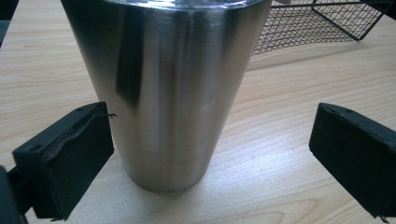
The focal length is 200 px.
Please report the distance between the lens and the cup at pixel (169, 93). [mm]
92

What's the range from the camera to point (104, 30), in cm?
7.5

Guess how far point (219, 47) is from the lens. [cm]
8.0

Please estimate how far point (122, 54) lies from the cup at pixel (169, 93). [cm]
2.6

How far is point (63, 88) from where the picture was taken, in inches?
9.6

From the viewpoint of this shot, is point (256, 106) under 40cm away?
Yes

